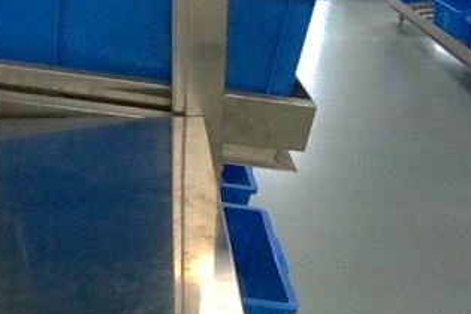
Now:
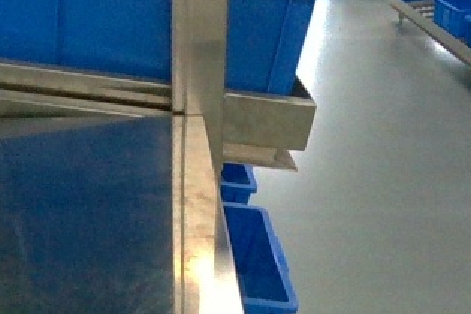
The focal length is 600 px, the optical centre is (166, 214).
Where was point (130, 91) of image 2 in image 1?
[131, 92]
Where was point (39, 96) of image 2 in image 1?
[40, 97]
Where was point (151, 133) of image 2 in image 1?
[152, 134]
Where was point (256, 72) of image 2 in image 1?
[256, 73]
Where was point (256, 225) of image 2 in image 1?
[256, 225]
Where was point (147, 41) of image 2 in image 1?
[147, 42]
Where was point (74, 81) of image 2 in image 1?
[74, 82]
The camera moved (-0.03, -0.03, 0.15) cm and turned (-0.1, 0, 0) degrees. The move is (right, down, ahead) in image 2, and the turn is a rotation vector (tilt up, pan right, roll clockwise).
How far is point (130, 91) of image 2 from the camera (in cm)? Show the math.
Same point in image 1: (131, 92)
Lens distortion: small
Corrected for the turn = (131, 92) rotated by (0.1, 0, 0) degrees = (131, 91)
Disparity in x = 131 − 130 = 1 px, too small to triangulate
Estimated depth ≈ 78.1 cm
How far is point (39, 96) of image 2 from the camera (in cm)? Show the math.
Same point in image 1: (40, 97)
Lens distortion: small
Corrected for the turn = (40, 97) rotated by (0.1, 0, 0) degrees = (40, 96)
Disparity in x = 40 − 39 = 1 px, too small to triangulate
Estimated depth ≈ 76.4 cm
